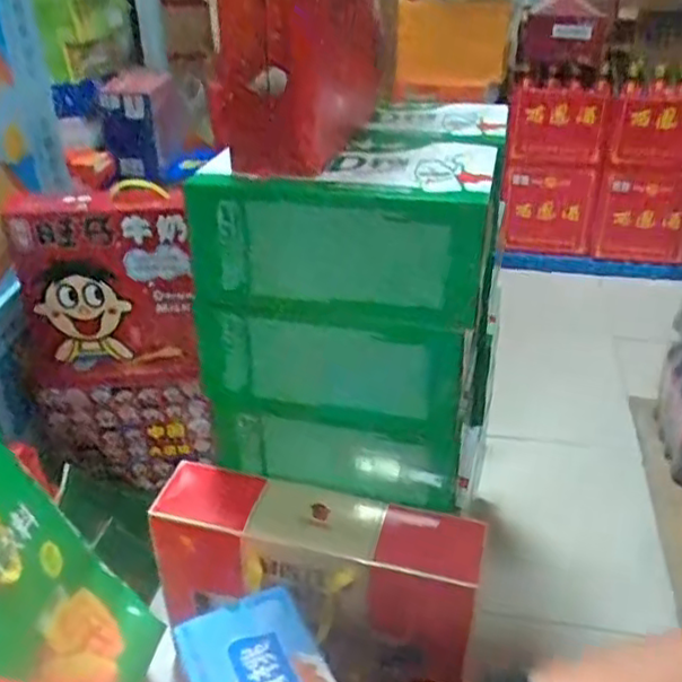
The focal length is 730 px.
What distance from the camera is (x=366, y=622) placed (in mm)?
934

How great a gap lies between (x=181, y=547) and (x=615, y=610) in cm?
120.8

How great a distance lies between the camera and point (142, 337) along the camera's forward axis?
1179 millimetres

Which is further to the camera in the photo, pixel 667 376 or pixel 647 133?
pixel 647 133

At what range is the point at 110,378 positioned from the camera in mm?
1192

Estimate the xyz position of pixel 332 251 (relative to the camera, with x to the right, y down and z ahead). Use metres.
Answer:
(-0.009, -0.100, 0.817)

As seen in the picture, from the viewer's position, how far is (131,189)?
3.575ft

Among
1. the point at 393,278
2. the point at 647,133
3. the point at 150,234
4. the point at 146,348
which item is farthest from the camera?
the point at 647,133

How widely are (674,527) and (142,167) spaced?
5.598ft

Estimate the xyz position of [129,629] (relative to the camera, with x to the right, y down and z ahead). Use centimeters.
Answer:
(-29.6, 40.4, 102.2)

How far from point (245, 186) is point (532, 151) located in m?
1.517

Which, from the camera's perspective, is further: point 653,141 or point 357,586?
point 653,141

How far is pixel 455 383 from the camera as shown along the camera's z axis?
3.014 ft

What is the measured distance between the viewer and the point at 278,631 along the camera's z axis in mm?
817

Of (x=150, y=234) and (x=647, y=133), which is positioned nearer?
(x=150, y=234)

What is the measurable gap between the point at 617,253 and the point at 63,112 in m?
1.675

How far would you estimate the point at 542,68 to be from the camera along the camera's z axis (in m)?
1.819

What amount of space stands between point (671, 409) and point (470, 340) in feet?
3.386

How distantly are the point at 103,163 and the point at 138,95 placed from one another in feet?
0.707

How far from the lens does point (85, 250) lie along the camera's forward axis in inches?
42.91

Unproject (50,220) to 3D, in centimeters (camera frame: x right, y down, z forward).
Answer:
(-42.3, -17.5, 106.4)

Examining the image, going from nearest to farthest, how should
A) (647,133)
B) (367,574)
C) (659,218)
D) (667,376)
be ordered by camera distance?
(367,574)
(667,376)
(647,133)
(659,218)

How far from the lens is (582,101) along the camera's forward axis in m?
2.028
